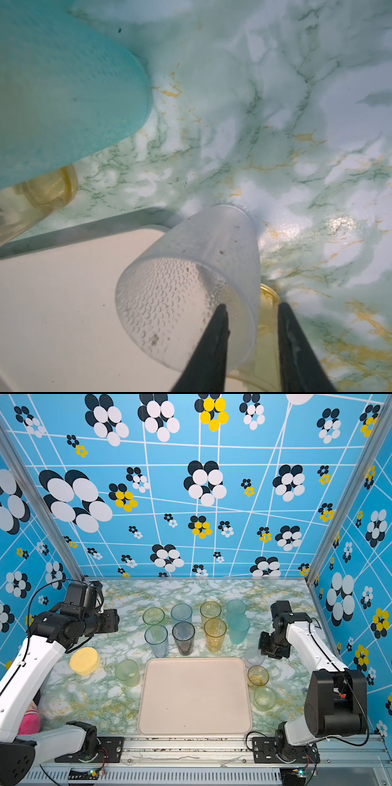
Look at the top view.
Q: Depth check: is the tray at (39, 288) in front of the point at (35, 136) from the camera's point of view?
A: No.
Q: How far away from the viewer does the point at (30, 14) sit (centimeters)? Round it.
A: Roughly 10 cm.
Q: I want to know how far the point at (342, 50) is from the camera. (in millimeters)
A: Roughly 108 mm.
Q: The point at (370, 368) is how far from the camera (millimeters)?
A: Roughly 172 mm.
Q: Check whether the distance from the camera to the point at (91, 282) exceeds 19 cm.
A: Yes.
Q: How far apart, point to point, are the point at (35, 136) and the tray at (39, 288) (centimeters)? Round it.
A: Roughly 25 cm.
